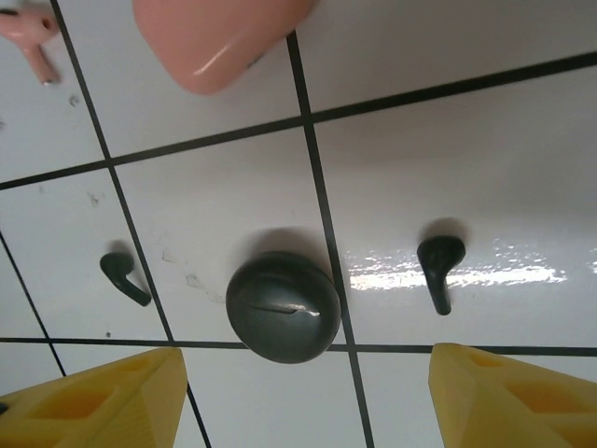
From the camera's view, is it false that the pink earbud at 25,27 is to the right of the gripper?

Yes

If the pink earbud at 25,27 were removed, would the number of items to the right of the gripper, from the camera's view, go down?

No

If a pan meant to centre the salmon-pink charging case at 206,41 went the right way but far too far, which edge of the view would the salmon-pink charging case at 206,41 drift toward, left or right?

Right

